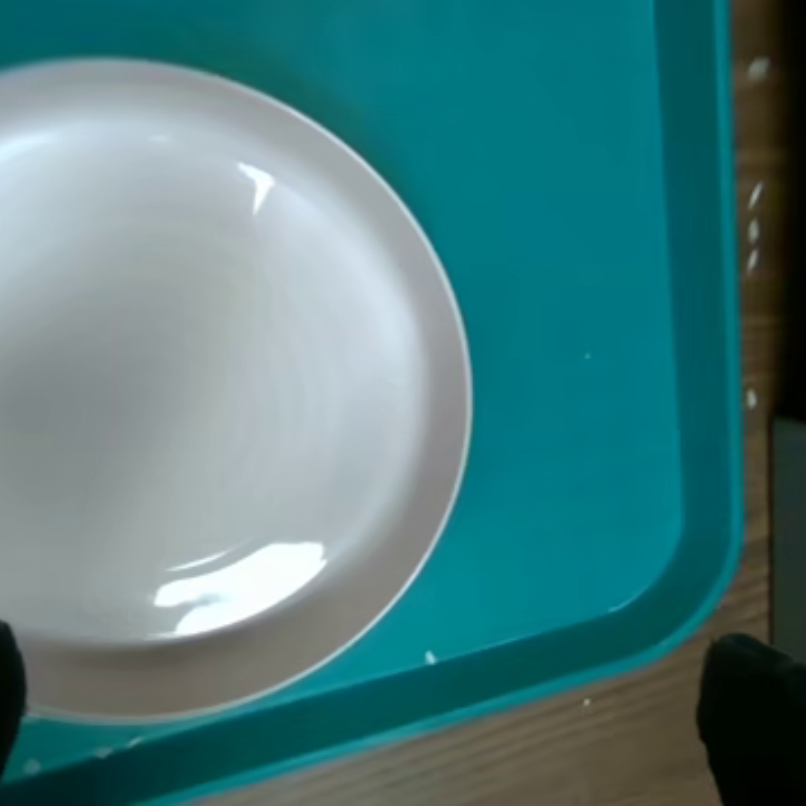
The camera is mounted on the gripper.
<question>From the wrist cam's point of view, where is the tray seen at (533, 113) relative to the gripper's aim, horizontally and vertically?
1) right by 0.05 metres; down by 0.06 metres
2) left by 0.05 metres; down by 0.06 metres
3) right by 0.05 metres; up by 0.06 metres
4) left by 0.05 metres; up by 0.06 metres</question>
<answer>3) right by 0.05 metres; up by 0.06 metres</answer>
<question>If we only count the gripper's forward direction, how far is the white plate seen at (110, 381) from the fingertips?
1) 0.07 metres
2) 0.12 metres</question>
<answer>2) 0.12 metres</answer>
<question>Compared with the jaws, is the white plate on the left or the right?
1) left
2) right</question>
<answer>1) left</answer>
